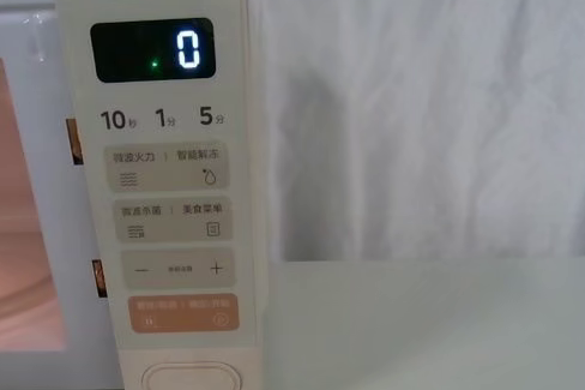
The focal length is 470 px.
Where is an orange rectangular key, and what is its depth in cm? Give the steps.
Pixel: (181, 316)
Opposite edges: (130, 314), (238, 312)
Size in pixels = sqrt((238 - 130)^2 + (314 - 312)^2) = 108 px
Physical size ≈ 5.8 cm
Distance from the camera = focal length * physical size / size in pixels = 470 * 5.8 / 108 = 25.2 cm
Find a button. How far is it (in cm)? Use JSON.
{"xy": [193, 382], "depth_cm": 27.3}
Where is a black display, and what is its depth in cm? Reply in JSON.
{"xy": [154, 51], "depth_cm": 20.1}
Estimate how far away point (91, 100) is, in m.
0.210
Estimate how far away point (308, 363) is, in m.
0.354
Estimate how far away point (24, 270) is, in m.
0.400
